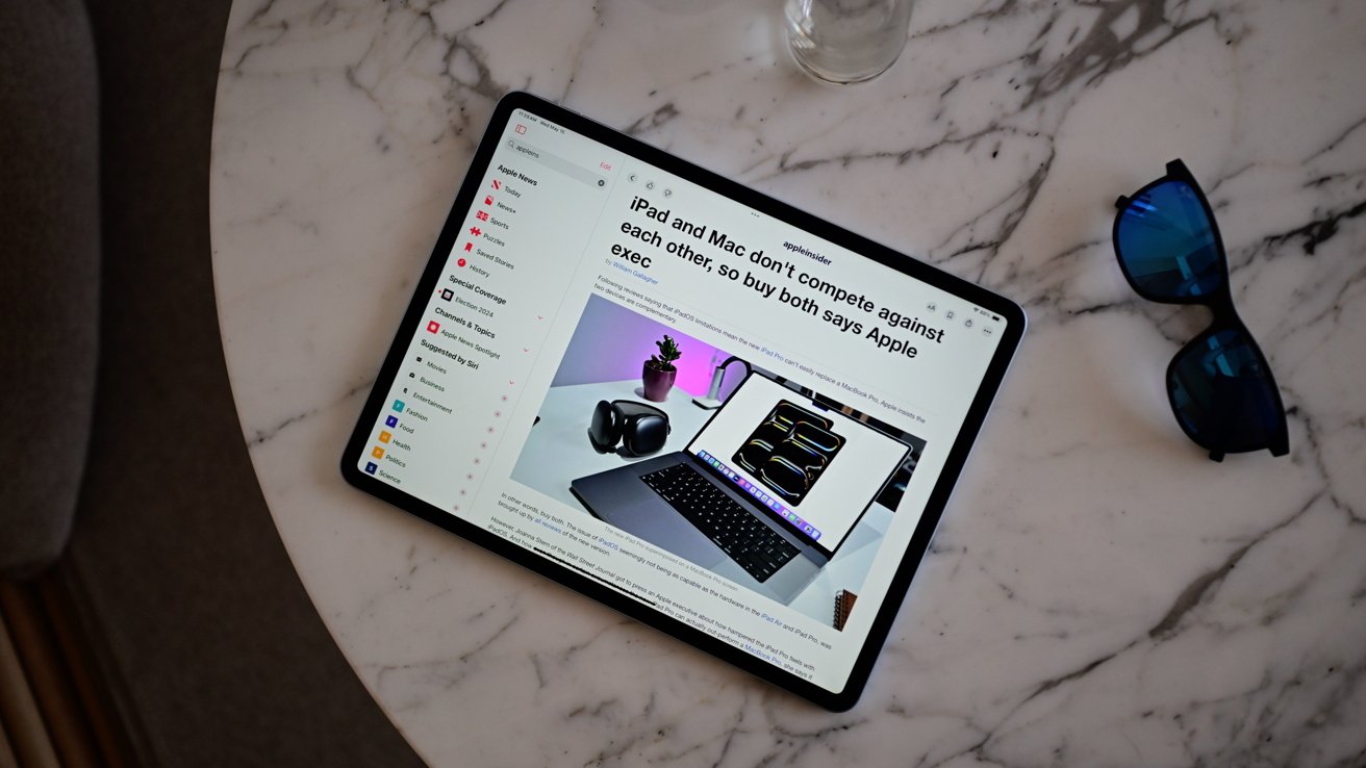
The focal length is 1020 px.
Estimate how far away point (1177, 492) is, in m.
0.532
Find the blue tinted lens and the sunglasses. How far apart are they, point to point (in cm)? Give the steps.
Blue tinted lens: pixel (1168, 244), depth ≈ 51.3 cm
Sunglasses: pixel (1224, 349), depth ≈ 51.4 cm
Difference across the image ≈ 6.0 cm
Depth difference = 51.4 - 51.3 = 0.1 cm
Distance = sqrt(difference across the image^2 + depth difference^2) = sqrt(6.0^2 + 0.1^2) = 6.0 cm
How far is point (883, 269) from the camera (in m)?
0.518
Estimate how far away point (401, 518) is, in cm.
53.1
